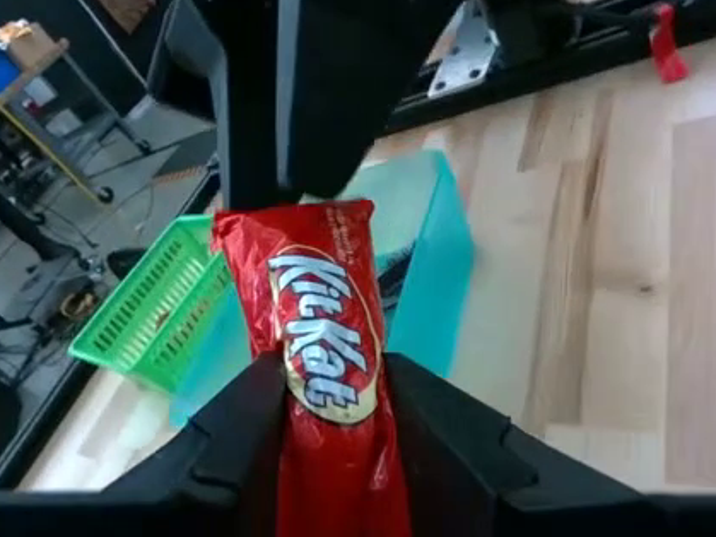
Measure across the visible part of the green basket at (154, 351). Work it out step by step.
Real span ~ 14.7 cm
Opposite edges: (121, 371), (201, 216)
Span in pixels = sqrt((201 - 121)**2 + (371 - 216)**2) = 174 px
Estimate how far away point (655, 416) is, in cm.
21.6
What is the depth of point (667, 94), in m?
0.33
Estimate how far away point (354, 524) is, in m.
0.09
